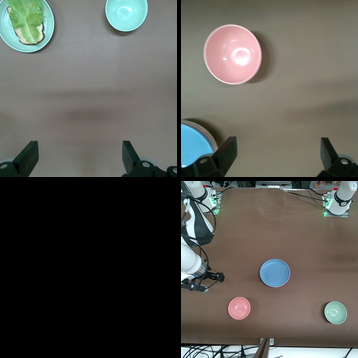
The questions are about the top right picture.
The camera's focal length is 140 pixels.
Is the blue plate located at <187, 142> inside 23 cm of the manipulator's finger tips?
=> No.
